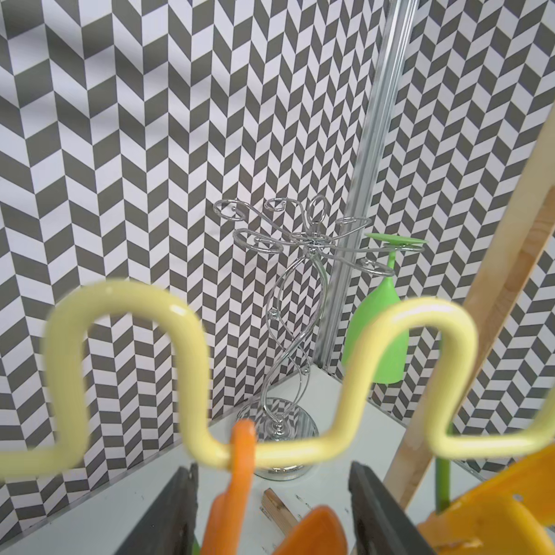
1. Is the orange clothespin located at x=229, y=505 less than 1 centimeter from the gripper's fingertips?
no
